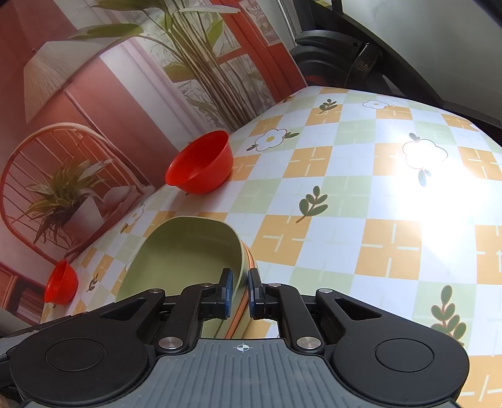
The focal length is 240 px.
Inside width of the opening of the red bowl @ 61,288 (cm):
10.4 cm
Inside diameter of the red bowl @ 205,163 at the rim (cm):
10.8 cm
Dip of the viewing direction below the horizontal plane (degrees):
40°
